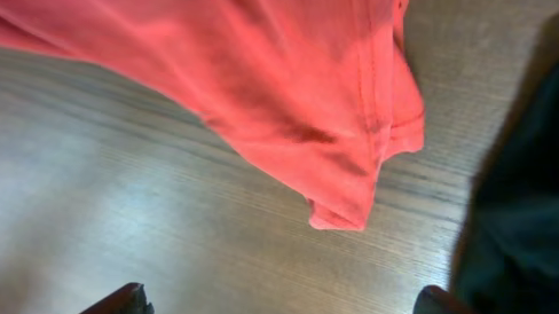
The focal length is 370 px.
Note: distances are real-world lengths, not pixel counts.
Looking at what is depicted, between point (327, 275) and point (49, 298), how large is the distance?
0.955 feet

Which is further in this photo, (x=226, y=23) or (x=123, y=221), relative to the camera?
(x=123, y=221)

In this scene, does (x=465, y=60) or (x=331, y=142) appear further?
(x=331, y=142)

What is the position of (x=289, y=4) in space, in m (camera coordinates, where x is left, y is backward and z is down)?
(-0.004, -0.170, -0.069)

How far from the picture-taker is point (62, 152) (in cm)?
27.7

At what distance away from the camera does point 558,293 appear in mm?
163

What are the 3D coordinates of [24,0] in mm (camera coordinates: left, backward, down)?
(155, -228, -95)

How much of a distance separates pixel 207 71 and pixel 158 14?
0.04m

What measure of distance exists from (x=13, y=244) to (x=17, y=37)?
207 millimetres

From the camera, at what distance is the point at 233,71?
7.66 inches

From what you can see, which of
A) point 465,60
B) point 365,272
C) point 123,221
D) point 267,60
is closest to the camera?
point 465,60

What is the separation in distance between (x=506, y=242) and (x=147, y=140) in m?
0.21

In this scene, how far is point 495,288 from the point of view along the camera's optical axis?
0.591ft

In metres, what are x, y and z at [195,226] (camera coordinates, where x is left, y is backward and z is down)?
(0.058, -0.254, 0.048)

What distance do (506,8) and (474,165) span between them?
0.07 m

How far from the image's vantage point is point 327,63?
175 millimetres

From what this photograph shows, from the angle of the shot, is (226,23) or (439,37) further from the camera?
(226,23)

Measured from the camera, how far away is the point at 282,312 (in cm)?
25.2

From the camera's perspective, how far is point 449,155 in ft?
0.59

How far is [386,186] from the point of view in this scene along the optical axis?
19.5cm

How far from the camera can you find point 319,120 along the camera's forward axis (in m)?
0.19

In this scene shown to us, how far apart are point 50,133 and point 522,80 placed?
29.8cm

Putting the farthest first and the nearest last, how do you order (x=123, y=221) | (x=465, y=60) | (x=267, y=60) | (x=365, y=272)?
(x=123, y=221) → (x=365, y=272) → (x=267, y=60) → (x=465, y=60)
